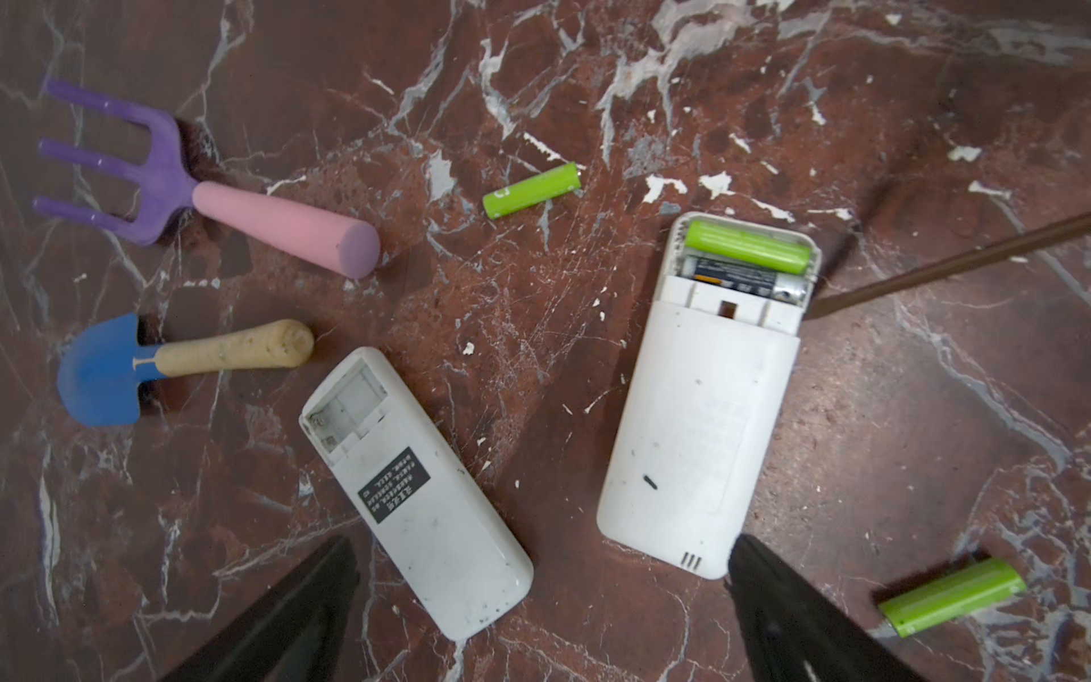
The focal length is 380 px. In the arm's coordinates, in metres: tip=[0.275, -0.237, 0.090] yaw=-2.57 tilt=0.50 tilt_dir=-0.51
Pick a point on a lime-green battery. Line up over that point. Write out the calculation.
Lime-green battery: pixel (558, 181)
Where the gripper would land: (585, 454)
Gap right in the image ≈ -0.009 m
Gap up in the image ≈ 0.112 m
Image right, in the arm's axes = (cos(yaw), sin(yaw)) = (cos(-2.57), sin(-2.57)) = (-0.841, -0.541)
Image up, in the arm's axes = (-sin(yaw), cos(yaw)) = (0.541, -0.841)
Move = gap right × image right + gap up × image up = -0.009 × (-0.841, -0.541) + 0.112 × (0.541, -0.841) = (0.068, -0.089) m
Goal = tip + move = (0.275, -0.237) + (0.068, -0.089) = (0.343, -0.326) m
Distance to move = √(0.068² + (-0.089)²) = 0.112 m
Already lined up (within 0.02 m)? 0.112 ≥ 0.02, so no
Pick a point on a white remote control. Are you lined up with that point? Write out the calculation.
White remote control: pixel (441, 531)
Where the gripper would land: (585, 454)
Gap right in the image ≈ -0.062 m
Gap up in the image ≈ -0.032 m
Image right, in the arm's axes = (cos(yaw), sin(yaw)) = (cos(-2.57), sin(-2.57)) = (-0.841, -0.541)
Image up, in the arm's axes = (-sin(yaw), cos(yaw)) = (0.541, -0.841)
Move = gap right × image right + gap up × image up = -0.062 × (-0.841, -0.541) + (-0.032) × (0.541, -0.841) = (0.035, 0.060) m
Goal = tip + move = (0.275, -0.237) + (0.035, 0.060) = (0.310, -0.177) m
Distance to move = √(0.035² + 0.060²) = 0.069 m
Lined up (within 0.02 m)? 0.069 ≥ 0.02, so no
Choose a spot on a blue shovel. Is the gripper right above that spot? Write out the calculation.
Blue shovel: pixel (108, 363)
Where the gripper would land: (585, 454)
Gap right in the image ≈ -0.286 m
Gap up in the image ≈ 0.034 m
Image right, in the arm's axes = (cos(yaw), sin(yaw)) = (cos(-2.57), sin(-2.57)) = (-0.841, -0.541)
Image up, in the arm's axes = (-sin(yaw), cos(yaw)) = (0.541, -0.841)
Move = gap right × image right + gap up × image up = -0.286 × (-0.841, -0.541) + 0.034 × (0.541, -0.841) = (0.259, 0.126) m
Goal = tip + move = (0.275, -0.237) + (0.259, 0.126) = (0.534, -0.111) m
Distance to move = √(0.259² + 0.126²) = 0.288 m
Lined up (within 0.02 m)? 0.288 ≥ 0.02, so no
